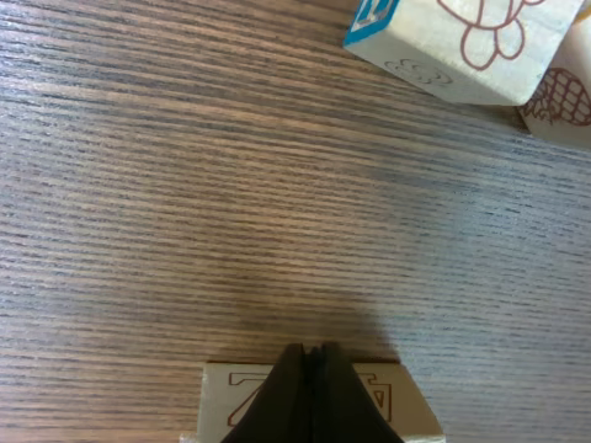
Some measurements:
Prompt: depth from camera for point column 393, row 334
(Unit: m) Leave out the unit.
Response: 0.121

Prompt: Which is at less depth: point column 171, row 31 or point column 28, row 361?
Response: point column 171, row 31

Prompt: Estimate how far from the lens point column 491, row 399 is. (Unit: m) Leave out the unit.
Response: 0.136

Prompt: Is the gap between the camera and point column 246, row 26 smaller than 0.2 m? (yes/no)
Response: Yes.

